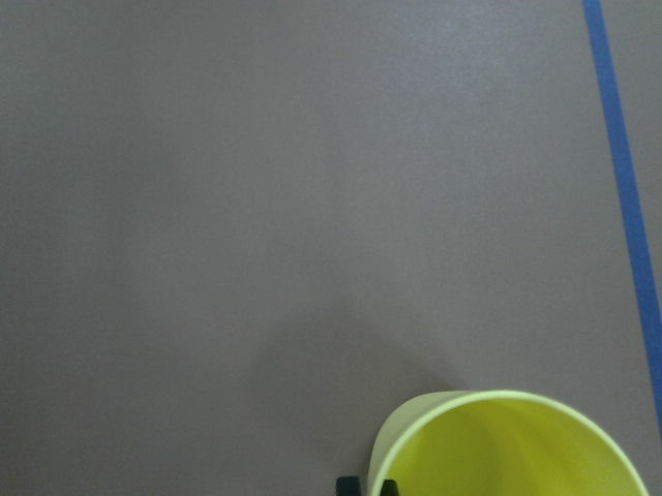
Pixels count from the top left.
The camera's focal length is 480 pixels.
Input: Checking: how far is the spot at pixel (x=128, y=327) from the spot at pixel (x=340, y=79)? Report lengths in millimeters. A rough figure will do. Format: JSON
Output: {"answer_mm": 154}
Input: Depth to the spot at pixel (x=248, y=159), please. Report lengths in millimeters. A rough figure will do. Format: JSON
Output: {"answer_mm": 228}
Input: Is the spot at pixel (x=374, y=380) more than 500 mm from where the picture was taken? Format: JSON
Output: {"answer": false}
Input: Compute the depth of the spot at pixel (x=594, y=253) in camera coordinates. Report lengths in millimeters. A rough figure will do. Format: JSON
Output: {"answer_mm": 226}
